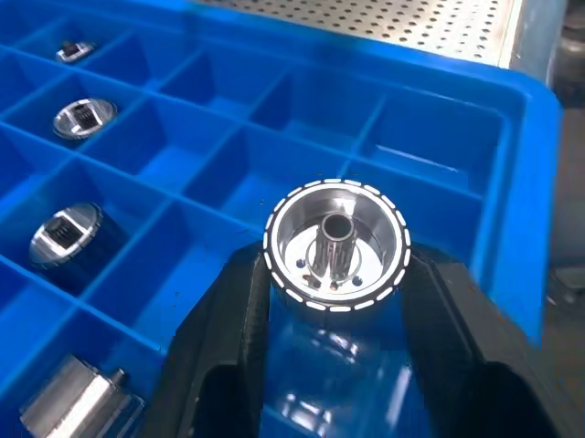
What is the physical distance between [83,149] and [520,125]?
193mm

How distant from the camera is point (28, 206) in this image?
15.3 centimetres

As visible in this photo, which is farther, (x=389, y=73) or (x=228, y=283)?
(x=389, y=73)

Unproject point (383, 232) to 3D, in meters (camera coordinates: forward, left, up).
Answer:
(0.099, -0.026, -0.002)

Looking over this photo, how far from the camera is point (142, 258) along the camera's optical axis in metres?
0.143

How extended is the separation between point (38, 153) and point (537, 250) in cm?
22.1

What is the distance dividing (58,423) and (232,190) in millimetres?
116

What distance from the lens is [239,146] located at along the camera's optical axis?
0.175 metres

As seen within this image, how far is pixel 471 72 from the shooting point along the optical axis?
15.4 centimetres

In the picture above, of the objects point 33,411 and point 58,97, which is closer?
point 33,411

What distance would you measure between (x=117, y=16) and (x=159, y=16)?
0.112 feet

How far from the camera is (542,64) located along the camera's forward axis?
28.3cm

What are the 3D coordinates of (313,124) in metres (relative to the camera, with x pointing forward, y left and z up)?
(0.203, -0.013, 0.057)

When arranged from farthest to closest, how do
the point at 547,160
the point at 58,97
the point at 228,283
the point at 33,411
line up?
the point at 58,97, the point at 547,160, the point at 33,411, the point at 228,283

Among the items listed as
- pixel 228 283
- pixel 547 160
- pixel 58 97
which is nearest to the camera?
pixel 228 283

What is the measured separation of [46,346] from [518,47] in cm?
35.9

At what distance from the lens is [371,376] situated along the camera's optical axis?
0.132m

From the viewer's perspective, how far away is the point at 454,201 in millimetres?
140

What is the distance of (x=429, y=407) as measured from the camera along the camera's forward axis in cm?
7.5

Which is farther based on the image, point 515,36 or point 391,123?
point 515,36

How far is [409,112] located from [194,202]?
11.0 cm

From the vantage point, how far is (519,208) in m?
0.118

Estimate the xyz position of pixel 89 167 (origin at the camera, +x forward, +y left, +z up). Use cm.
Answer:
(16.5, 9.3, 2.6)
